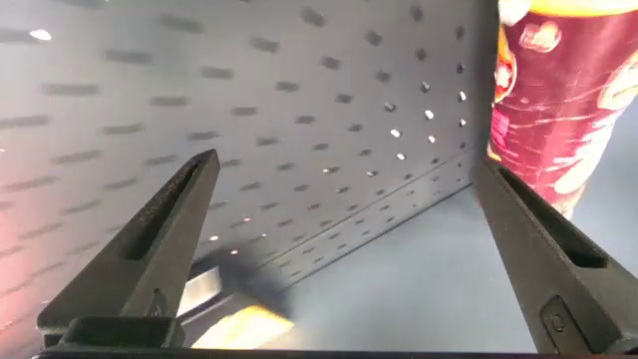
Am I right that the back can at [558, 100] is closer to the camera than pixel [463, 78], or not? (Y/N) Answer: Y
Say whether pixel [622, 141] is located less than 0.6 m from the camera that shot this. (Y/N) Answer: Y
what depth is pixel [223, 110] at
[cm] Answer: About 15.6 cm from the camera.
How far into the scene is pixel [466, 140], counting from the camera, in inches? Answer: Pixel [466, 140] sits about 9.7 in away.
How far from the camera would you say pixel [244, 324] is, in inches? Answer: Maybe 9.1 in.
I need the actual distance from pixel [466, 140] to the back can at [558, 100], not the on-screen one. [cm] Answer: ~9.1 cm
